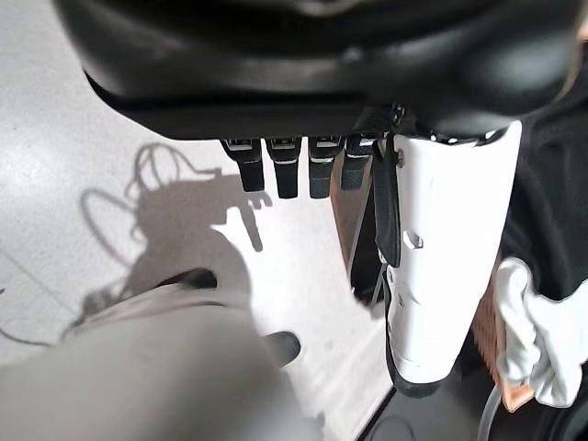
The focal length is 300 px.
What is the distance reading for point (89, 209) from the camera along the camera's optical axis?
52.5 centimetres

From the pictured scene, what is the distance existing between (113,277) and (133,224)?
10.0 cm

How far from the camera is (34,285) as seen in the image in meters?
0.51

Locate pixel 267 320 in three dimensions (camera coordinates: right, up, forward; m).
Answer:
(-0.064, -0.206, 0.583)

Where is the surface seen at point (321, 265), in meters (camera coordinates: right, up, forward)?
(0.041, -0.104, 0.602)

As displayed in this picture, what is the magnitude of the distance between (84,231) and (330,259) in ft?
1.48

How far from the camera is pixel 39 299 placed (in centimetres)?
51.2

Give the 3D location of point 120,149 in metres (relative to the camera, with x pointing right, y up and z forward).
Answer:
(-0.320, 0.117, 0.532)

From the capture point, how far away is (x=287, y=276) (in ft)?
1.93

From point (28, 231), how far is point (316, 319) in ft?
1.76

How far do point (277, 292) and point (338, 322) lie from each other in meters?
0.14

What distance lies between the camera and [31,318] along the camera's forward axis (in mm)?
512

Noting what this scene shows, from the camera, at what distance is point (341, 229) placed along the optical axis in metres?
0.61

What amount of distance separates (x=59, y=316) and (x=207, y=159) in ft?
1.23

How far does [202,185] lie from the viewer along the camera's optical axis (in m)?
0.56

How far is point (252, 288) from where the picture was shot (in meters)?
0.58

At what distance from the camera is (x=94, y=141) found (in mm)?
525

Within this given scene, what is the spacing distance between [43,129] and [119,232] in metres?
0.22
